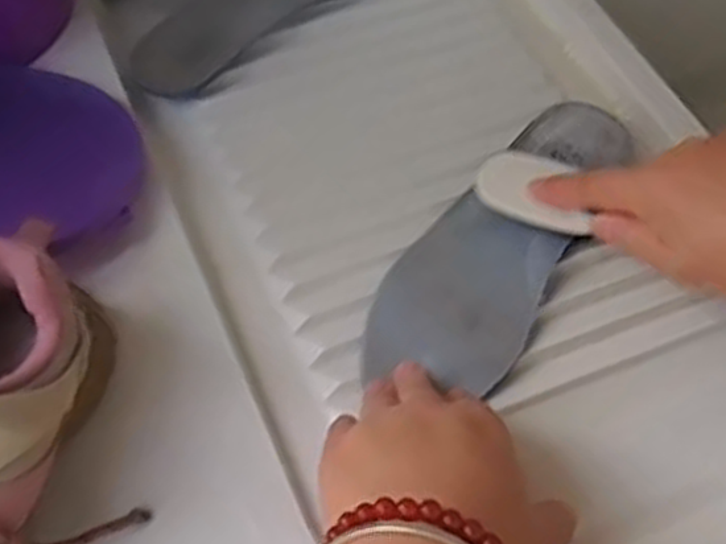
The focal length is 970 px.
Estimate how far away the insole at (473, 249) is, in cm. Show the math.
Edge pixels: (590, 104), (433, 381)
Actual span ≈ 17.0 cm
Span in the image = √((590 - 433)² + (381 - 104)²) = 318 px
Distance = focal length · actual span / span in the image = 970 · 17.0 / 318 = 51.9 cm
